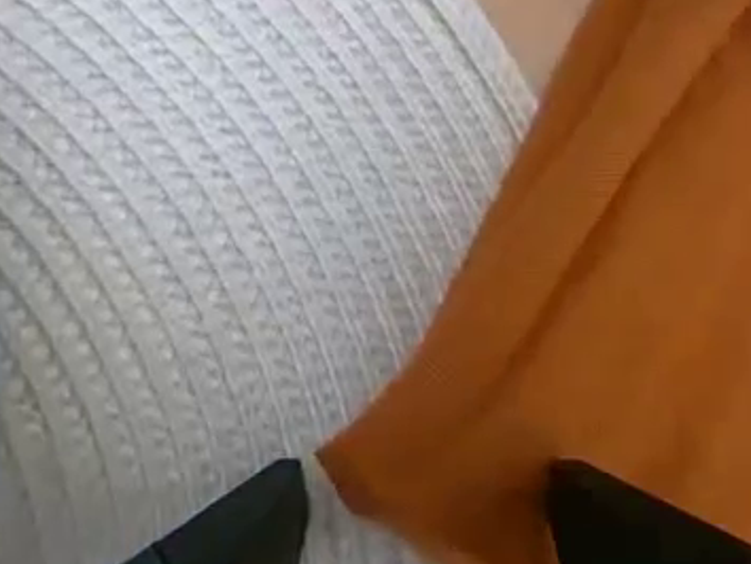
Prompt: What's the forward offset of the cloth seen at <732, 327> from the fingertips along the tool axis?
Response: Looks like 24 millimeters.

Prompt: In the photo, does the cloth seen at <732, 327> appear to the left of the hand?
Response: no

